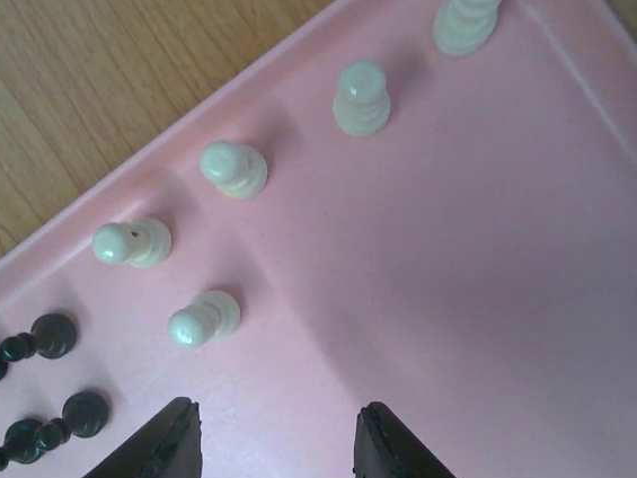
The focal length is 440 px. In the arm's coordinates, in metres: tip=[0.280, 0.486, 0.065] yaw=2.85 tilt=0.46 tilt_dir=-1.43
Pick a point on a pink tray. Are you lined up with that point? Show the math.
Pink tray: pixel (435, 268)
Going straight down, the gripper lands at: (310, 372)
Gap right in the image ≈ 0.036 m
Gap up in the image ≈ 0.033 m
Image right, in the arm's axes = (cos(yaw), sin(yaw)) = (cos(2.85), sin(2.85)) = (-0.958, 0.287)
Image up, in the arm's axes = (-sin(yaw), cos(yaw)) = (-0.287, -0.958)
Move = gap right · image right + gap up · image up = 0.036 · (-0.958, 0.287) + 0.033 · (-0.287, -0.958) = (-0.044, -0.021) m
Target = tip + move = (0.280, 0.486) + (-0.044, -0.021) = (0.236, 0.465) m
Distance to move = √((-0.044)² + (-0.021)²) = 0.049 m
Lined up (within 0.02 m)? 0.049 ≥ 0.02, so no
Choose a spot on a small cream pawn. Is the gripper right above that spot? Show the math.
Small cream pawn: pixel (139, 244)
Going straight down, the gripper lands at: (310, 372)
Gap right in the image ≈ -0.046 m
Gap up in the image ≈ 0.039 m
Image right, in the arm's axes = (cos(yaw), sin(yaw)) = (cos(2.85), sin(2.85)) = (-0.958, 0.287)
Image up, in the arm's axes = (-sin(yaw), cos(yaw)) = (-0.287, -0.958)
Move = gap right · image right + gap up · image up = -0.046 · (-0.958, 0.287) + 0.039 · (-0.287, -0.958) = (0.033, -0.051) m
Target = tip + move = (0.280, 0.486) + (0.033, -0.051) = (0.313, 0.435) m
Distance to move = √(0.033² + (-0.051)²) = 0.061 m
Lined up (within 0.02 m)? 0.061 ≥ 0.02, so no
